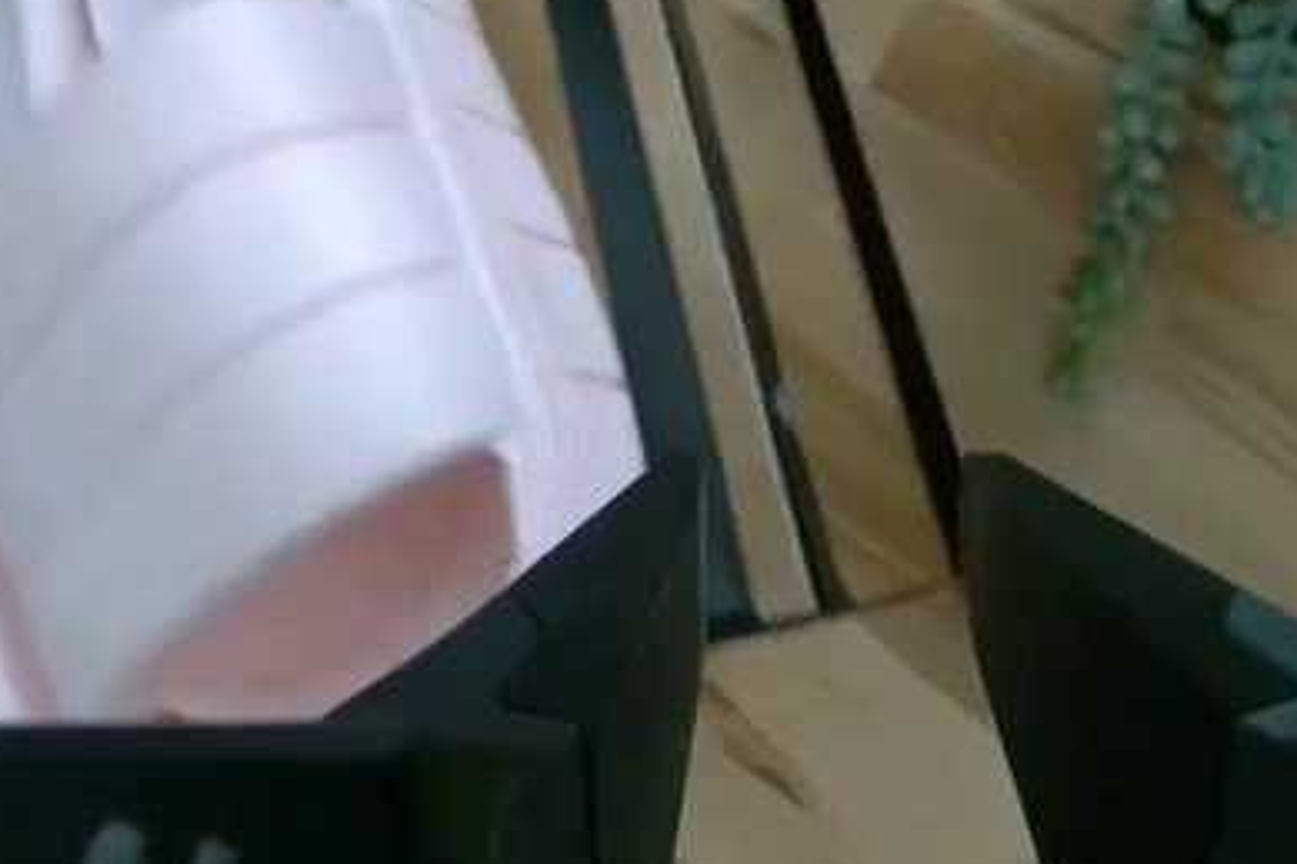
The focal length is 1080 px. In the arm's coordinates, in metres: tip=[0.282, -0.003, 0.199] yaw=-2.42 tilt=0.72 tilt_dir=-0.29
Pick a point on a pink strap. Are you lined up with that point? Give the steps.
Pink strap: pixel (228, 311)
Going straight down, the gripper lands at: (1109, 544)
Error right in the picture ≈ -0.093 m
Error up in the picture ≈ 0.029 m
Picture right, in the arm's axes = (cos(yaw), sin(yaw)) = (cos(-2.42), sin(-2.42)) = (-0.751, -0.661)
Picture up, in the arm's axes = (-sin(yaw), cos(yaw)) = (0.661, -0.751)
Move = error right * picture right + error up * picture up = -0.093 * (-0.751, -0.661) + 0.029 * (0.661, -0.751) = (0.089, 0.040) m
New position = tip + move = (0.282, -0.003) + (0.089, 0.040) = (0.371, 0.037) m
Distance to move = sqrt(0.089^2 + 0.040^2) = 0.098 m
Lined up (within 0.02 m)? 0.098 >= 0.02, so no
